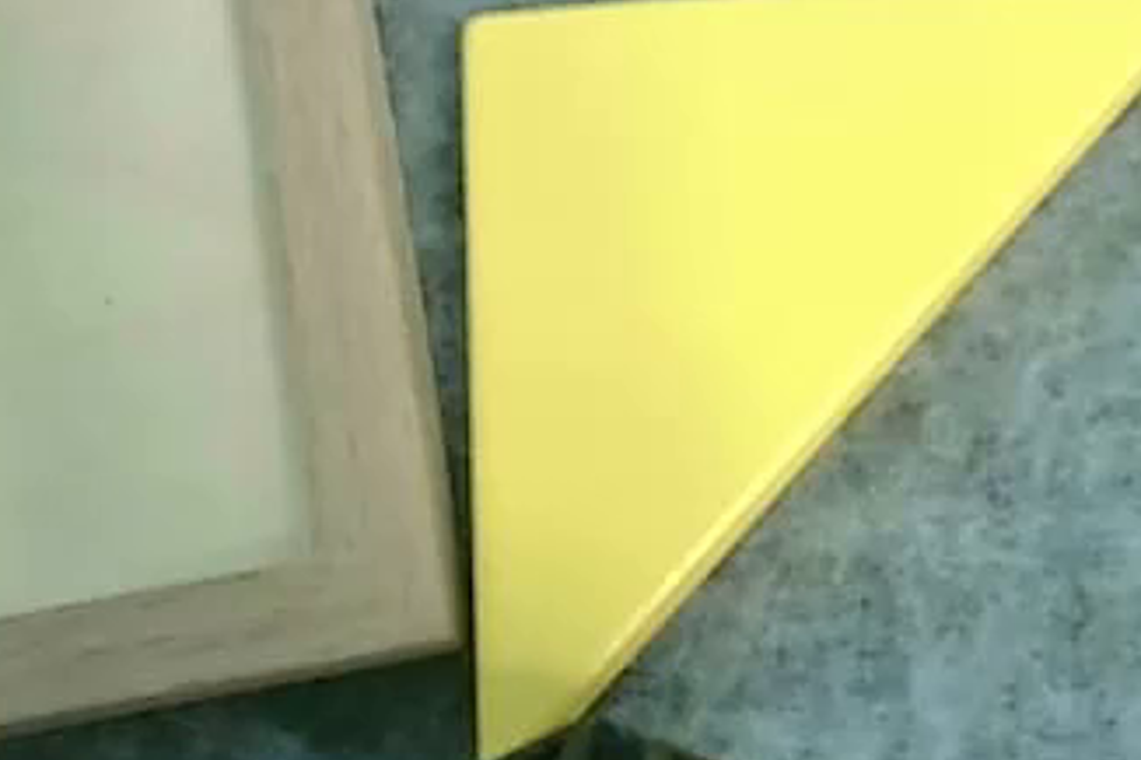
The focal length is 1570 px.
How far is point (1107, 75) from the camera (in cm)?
13.3
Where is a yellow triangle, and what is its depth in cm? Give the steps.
Pixel: (736, 194)
Endpoints: (486, 19), (881, 375)
Span in the image = √((881 − 486)² + (375 − 19)²) = 532 px
Actual span ≈ 4.8 cm
Depth = focal length × actual span / span in the image = 1570 × 4.8 / 532 = 14.2 cm
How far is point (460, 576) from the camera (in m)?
0.138
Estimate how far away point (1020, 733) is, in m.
0.133
